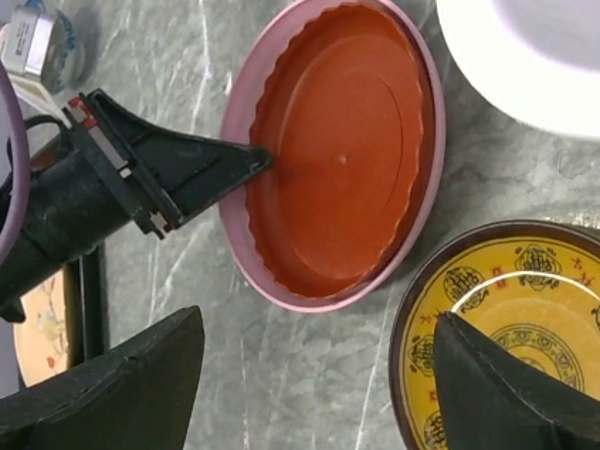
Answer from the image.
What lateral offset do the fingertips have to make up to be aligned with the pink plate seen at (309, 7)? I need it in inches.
left 0.5

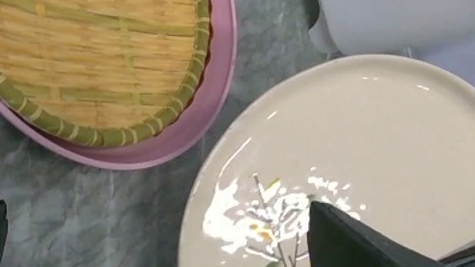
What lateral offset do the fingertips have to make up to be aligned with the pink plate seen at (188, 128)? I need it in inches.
right 0.4

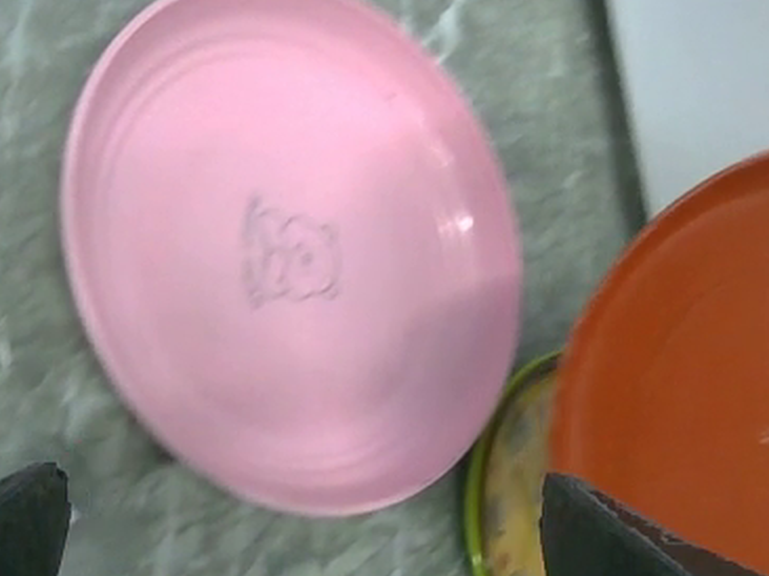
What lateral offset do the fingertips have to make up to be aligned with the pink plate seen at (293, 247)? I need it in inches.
left 0.5

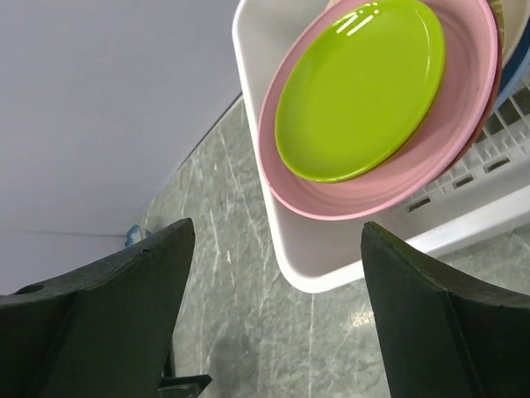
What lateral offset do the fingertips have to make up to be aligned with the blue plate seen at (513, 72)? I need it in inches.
right 6.1

